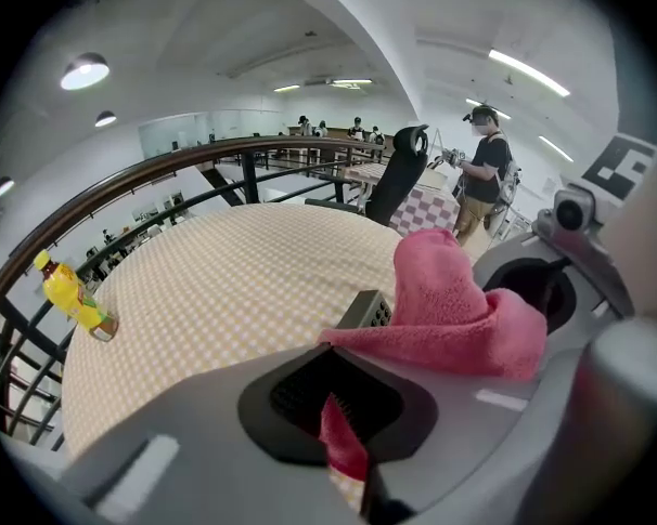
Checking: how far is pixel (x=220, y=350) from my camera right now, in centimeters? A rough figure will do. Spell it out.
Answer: Twenty-one centimetres
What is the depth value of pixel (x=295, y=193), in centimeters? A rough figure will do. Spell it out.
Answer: One hundred twenty-four centimetres
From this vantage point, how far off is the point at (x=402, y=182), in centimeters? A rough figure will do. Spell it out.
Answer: Eighty centimetres
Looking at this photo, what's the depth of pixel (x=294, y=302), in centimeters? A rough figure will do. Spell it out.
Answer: Twenty-eight centimetres
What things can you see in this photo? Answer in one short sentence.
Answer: There is a round table with a checked cloth, a bottle, a towel, a railing, a chair, ceiling lights and some people.
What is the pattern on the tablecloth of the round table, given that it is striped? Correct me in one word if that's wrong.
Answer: Checked
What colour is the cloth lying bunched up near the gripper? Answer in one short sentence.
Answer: The bunched-up cloth is pink.
